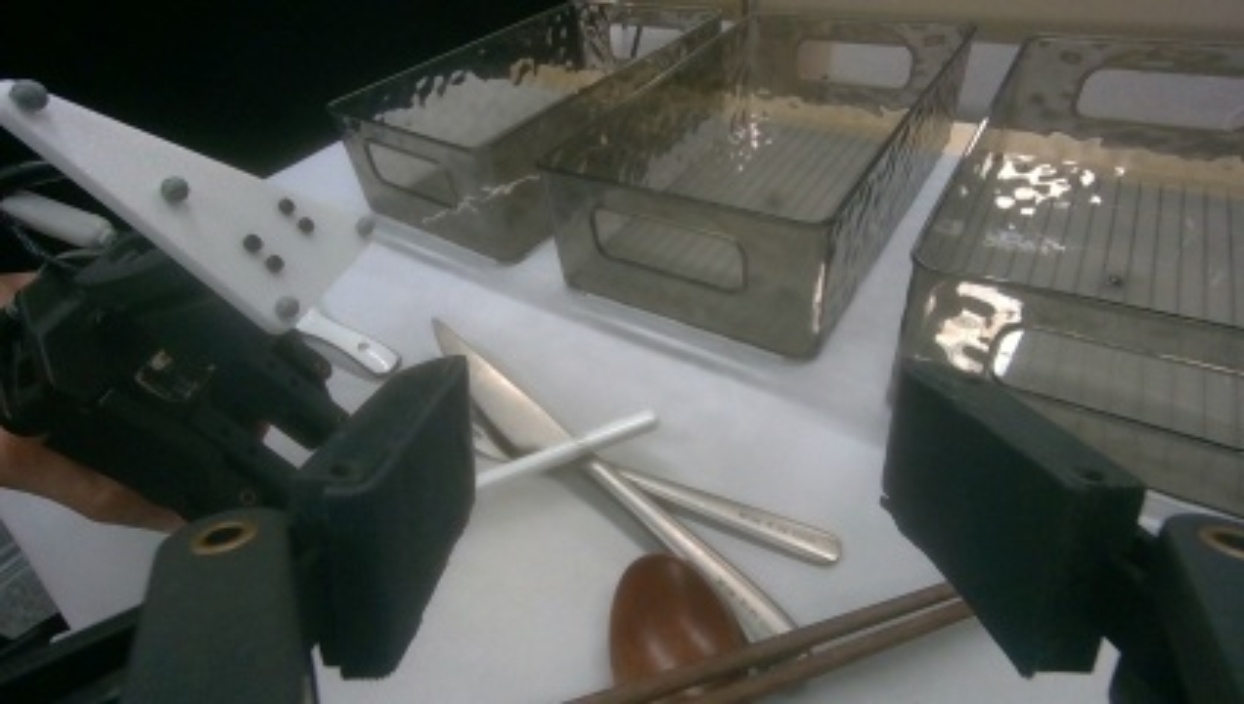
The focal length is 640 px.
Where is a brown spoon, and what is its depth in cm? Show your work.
Position in the image: (670, 620)
Opposite edges: (647, 555), (681, 664)
Size in pixels = sqrt((681 - 647)^2 + (664 - 555)^2) = 114 px
Real size ≈ 3.6 cm
Depth = focal length * real size / size in pixels = 640 * 3.6 / 114 = 20.2 cm
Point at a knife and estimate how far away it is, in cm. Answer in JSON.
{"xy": [529, 429], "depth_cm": 27.5}
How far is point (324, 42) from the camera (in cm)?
56.0
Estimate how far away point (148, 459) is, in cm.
17.6
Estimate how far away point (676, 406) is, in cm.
29.3
